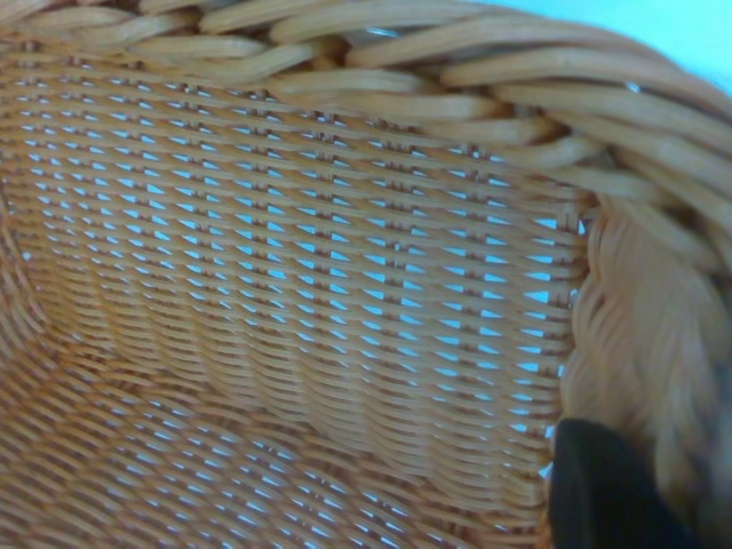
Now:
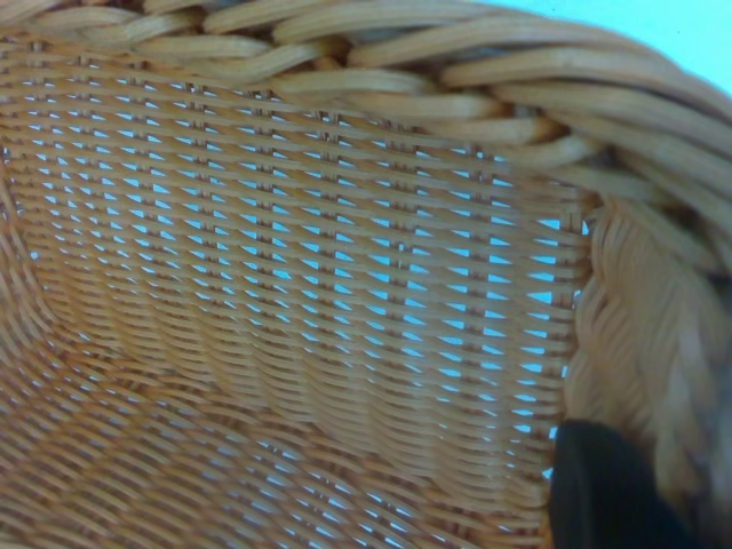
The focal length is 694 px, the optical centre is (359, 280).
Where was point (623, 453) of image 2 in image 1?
on the gripper
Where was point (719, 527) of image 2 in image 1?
on the gripper
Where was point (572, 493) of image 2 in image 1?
on the gripper
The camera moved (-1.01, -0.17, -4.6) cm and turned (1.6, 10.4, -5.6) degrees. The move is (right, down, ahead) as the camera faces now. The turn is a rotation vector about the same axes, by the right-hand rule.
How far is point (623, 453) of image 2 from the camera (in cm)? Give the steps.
Match in image 1: it moves with the camera, so can't triangulate
Depth by eye ≈ 10.9 cm
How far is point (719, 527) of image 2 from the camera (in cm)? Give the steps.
Match in image 1: it moves with the camera, so can't triangulate
Depth by eye ≈ 10.8 cm
